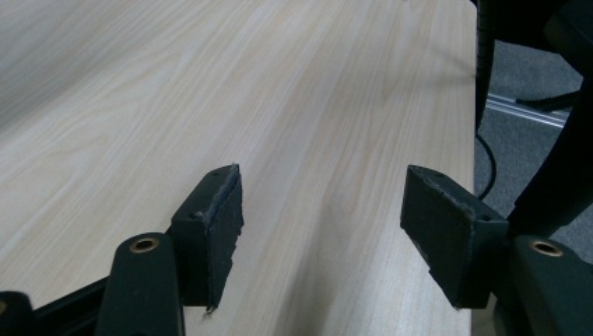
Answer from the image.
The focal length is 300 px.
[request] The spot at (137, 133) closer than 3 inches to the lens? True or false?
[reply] False.
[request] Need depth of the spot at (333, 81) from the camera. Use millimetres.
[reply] Roughly 236 millimetres.
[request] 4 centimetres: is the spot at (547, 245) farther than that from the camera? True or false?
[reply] True.
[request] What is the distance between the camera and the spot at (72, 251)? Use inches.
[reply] Roughly 6.1 inches.
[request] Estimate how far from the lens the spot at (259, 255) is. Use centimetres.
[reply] Roughly 15.7 centimetres.
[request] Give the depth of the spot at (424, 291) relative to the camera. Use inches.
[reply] Roughly 5.9 inches.
